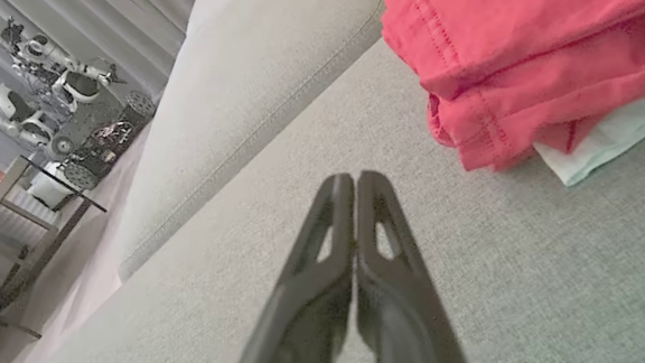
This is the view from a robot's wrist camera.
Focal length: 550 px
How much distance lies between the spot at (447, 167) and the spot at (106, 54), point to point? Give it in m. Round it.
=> ~4.0 m
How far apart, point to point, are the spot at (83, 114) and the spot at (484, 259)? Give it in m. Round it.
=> ~3.6 m
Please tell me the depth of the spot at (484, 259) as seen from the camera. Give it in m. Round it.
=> ~0.2 m
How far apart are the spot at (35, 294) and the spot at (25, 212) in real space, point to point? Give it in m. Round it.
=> ~0.8 m
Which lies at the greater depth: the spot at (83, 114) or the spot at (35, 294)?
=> The spot at (83, 114)
